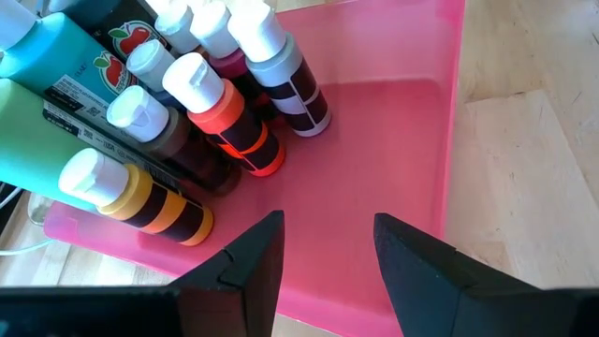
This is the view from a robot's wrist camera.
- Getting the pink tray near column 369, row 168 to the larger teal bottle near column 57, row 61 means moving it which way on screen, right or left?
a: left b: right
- a
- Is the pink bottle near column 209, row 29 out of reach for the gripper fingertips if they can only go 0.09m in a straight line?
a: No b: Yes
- b
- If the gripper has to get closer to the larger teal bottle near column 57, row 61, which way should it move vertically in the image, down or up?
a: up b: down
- a
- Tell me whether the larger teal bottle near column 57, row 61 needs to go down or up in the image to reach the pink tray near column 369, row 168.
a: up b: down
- b
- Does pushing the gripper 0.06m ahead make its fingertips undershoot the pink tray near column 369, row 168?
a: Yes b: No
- a
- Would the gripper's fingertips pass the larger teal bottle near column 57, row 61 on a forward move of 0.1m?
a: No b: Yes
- b
